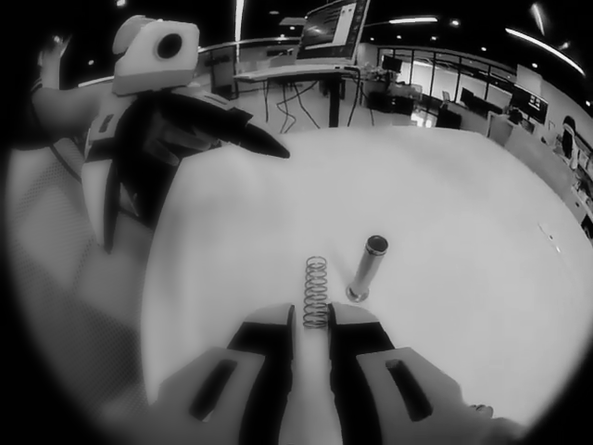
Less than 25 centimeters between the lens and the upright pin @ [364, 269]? Yes.
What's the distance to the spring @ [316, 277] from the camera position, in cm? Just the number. 14.2
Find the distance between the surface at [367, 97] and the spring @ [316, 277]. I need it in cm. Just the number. 503.7
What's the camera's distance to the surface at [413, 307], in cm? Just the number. 11.8
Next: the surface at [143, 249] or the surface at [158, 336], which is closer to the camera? surface at [158, 336]
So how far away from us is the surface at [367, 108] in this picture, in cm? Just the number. 406.0
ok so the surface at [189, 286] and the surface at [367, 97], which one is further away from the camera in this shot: surface at [367, 97]
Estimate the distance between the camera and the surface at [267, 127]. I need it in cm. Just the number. 15.9
